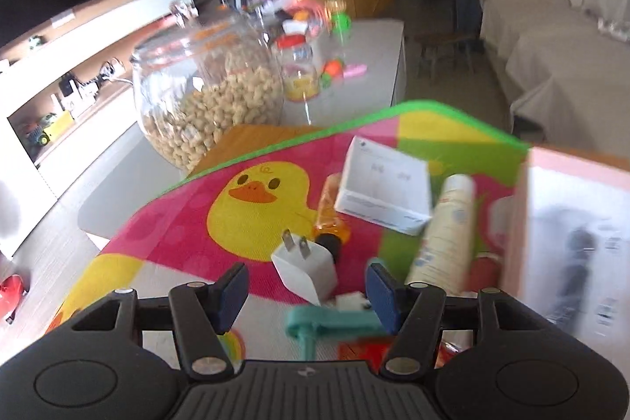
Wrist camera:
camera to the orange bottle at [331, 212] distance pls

About 25 centimeters.

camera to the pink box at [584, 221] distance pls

About 18 centimeters.

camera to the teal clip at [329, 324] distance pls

About 18 centimeters.

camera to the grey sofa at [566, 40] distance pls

About 71 centimeters.

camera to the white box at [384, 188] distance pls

About 24 centimeters.

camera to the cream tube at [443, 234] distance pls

About 21 centimeters.

